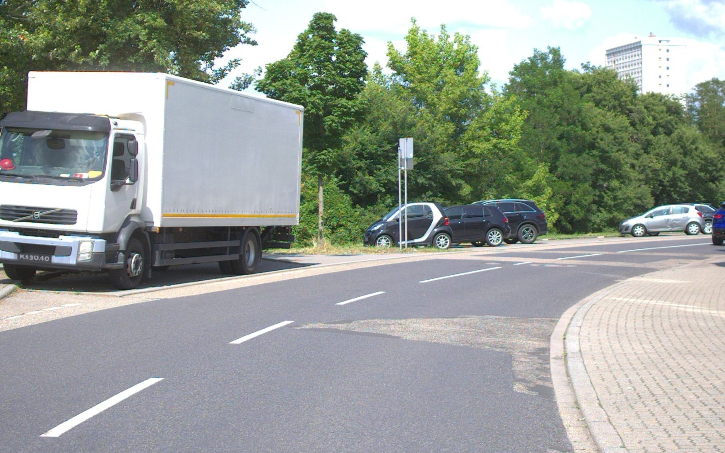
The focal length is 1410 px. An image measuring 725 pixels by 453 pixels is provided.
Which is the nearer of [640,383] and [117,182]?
[640,383]

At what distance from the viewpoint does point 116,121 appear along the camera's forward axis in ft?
72.5

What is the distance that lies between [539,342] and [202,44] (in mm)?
17282

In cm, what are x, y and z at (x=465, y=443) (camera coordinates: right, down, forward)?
(67, 141, 922)

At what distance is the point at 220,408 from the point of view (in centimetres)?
1046

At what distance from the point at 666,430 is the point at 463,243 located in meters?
34.6

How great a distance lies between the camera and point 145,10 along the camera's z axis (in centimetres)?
3057

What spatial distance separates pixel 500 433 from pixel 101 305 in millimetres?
11678

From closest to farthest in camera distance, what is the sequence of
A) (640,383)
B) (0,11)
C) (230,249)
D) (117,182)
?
(640,383)
(117,182)
(0,11)
(230,249)

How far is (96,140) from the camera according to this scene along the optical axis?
22065 millimetres

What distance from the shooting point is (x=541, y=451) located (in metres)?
9.03

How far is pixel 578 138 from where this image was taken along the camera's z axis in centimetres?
7971

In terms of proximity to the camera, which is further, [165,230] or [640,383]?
[165,230]

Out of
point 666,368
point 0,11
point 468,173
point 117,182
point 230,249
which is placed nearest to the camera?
point 666,368

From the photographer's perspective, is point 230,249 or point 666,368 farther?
point 230,249

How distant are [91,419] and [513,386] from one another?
4.04 meters

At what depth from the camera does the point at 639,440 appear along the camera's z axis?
9.56 m

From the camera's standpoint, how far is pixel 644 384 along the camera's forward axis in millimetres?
12542

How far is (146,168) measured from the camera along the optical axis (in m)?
22.2

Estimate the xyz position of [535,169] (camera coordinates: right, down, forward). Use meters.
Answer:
(9.35, -3.07, 76.04)

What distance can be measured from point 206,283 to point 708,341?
1124cm

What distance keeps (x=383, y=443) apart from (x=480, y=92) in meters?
57.9

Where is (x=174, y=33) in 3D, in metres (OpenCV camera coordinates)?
(-4.02, -4.10, 29.95)
